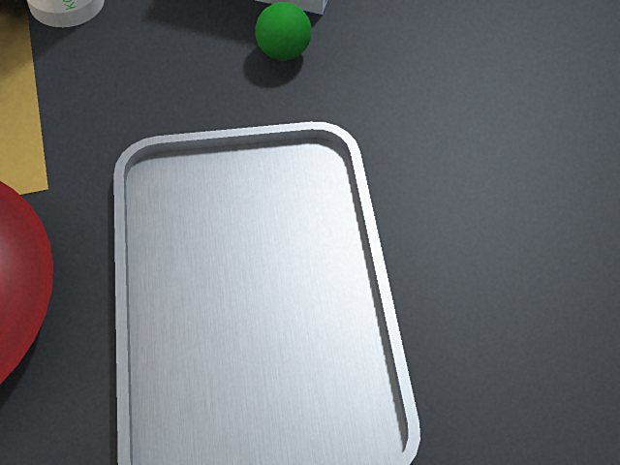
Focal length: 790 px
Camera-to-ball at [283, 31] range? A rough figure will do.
Approximately 23 inches.

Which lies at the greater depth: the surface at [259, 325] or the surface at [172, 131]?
The surface at [172, 131].

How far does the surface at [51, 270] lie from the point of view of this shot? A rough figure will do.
Approximately 19 inches.

